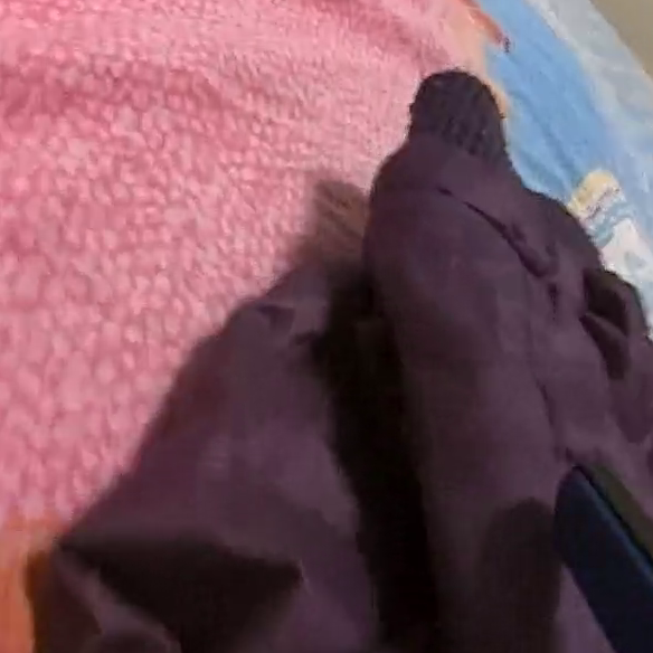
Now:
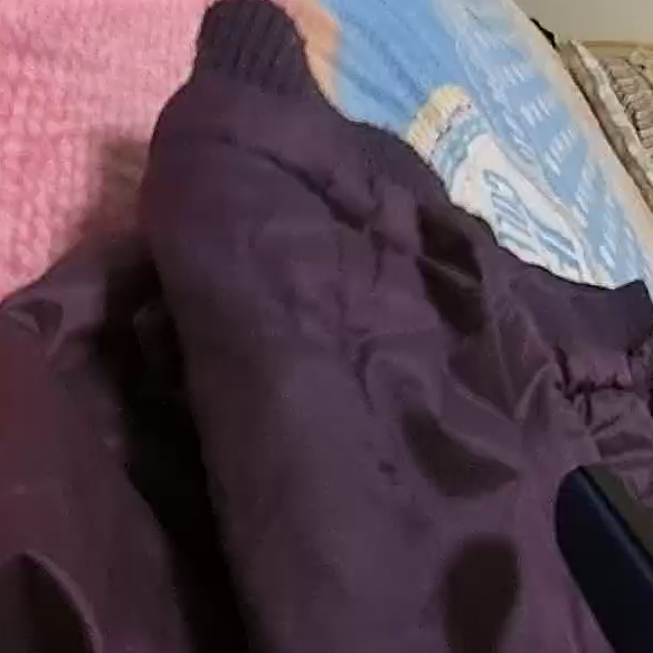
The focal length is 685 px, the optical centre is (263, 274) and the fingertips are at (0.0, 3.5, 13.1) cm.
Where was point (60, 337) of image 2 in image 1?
[290, 335]
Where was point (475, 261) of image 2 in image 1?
[625, 319]
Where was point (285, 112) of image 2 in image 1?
[488, 175]
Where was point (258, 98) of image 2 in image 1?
[467, 161]
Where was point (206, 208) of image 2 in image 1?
[426, 242]
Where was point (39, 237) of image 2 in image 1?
[267, 254]
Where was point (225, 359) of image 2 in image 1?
[437, 362]
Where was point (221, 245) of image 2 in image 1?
[438, 273]
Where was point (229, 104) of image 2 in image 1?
[443, 163]
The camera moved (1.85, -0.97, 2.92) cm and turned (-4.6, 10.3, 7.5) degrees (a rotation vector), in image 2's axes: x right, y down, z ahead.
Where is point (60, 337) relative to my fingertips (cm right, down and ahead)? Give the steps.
In image 1: (290, 335)
Lens distortion: small
With the camera's turn undone = (290, 335) rotated by (4.6, -10.3, -7.5) degrees = (171, 284)
Parallax in x = 171 - 60 = 111 px
Pixels from centre = 171 - 263 = -92 px
Depth = (focal length * move right - pixels from centre * move ahead) / parallax = (685 * 1.85 - (-92) * 2.92) / 111 = (1267.25 - (-268.64)) / 111 = 1535.89 / 111 = 13.8 cm
Right of the camera = (x - centre x) * depth / focal length = (60 - 263) * 13.8 / 685 = -4.1 cm
Down from the camera = (y - centre y) * depth / focal length = (337 - 274) * 13.8 / 685 = 1.3 cm
From the fingertips = (right, down, depth) - fingertips = (-4.1, 1.3, 13.8) - (0.0, 3.5, 13.1) = (-4.1, -2.2, 0.7) cm
Between the fingers? no
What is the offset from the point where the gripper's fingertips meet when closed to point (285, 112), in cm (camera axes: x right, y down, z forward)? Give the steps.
In image 1: (488, 175)
Lens distortion: too large to triangulate
Depth ~ 17.0 cm
Right of the camera = (x - centre x) * depth / focal length = (285 - 263) * 17.0 / 685 = 0.5 cm
Down from the camera = (y - centre y) * depth / focal length = (112 - 274) * 17.0 / 685 = -4.0 cm
From the fingertips = (right, down, depth) - fingertips = (0.5, -4.0, 17.0) - (0.0, 3.5, 13.1) = (0.5, -7.5, 3.9) cm
Between the fingers? no
